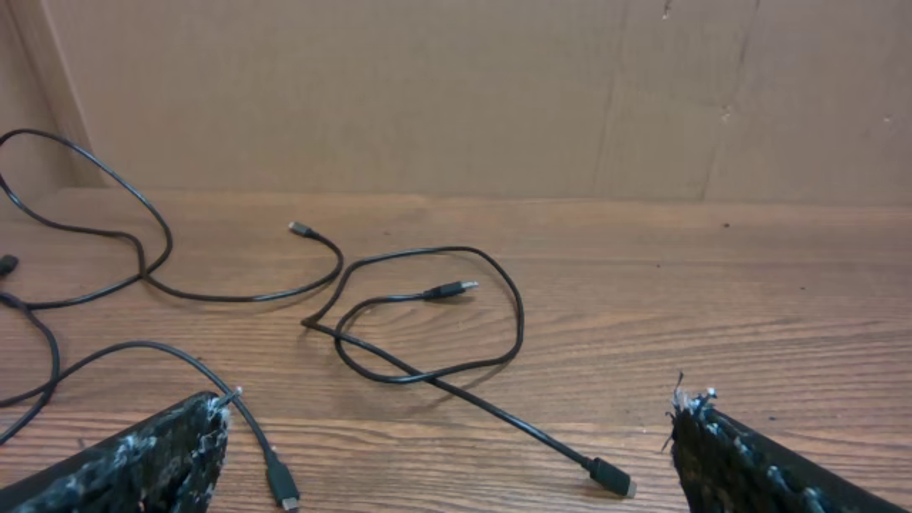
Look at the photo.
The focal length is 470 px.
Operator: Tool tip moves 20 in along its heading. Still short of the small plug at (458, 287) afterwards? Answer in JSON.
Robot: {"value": false}
